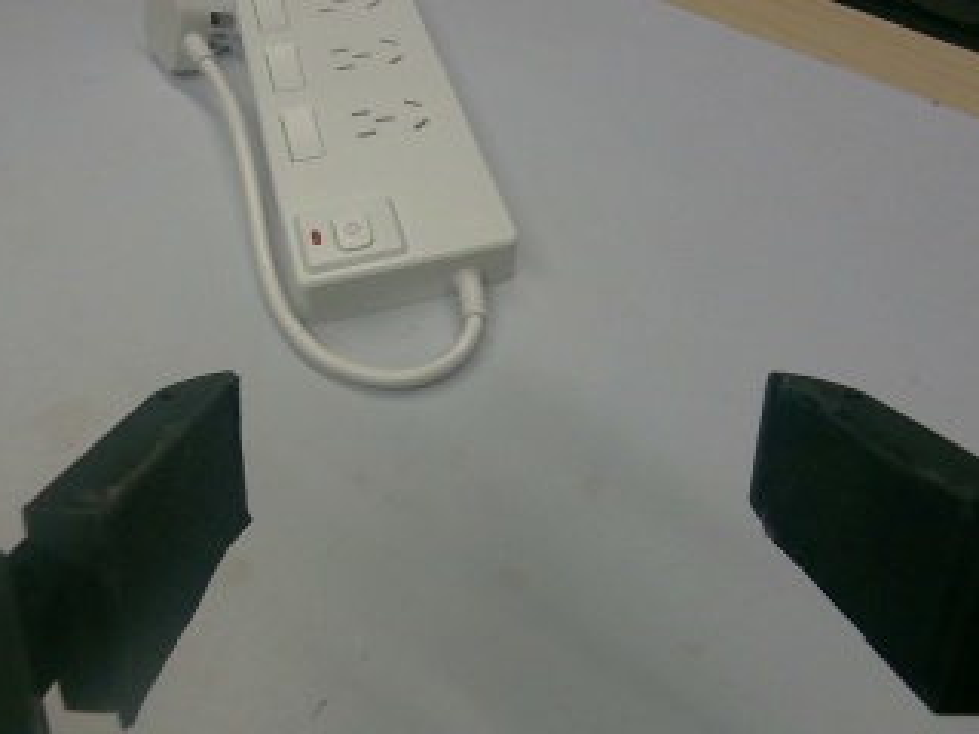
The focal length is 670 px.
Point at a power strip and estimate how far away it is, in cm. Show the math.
Pixel: (390, 206)
Edges: (269, 163), (465, 127)
Span in pixels = √((465 - 269)² + (163 - 127)²) = 199 px
Physical span ≈ 8.2 cm
Depth = focal length · physical span / span in pixels = 670 · 8.2 / 199 = 27.6 cm
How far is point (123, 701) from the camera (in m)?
0.07
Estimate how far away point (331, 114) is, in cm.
28.2
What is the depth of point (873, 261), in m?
0.28
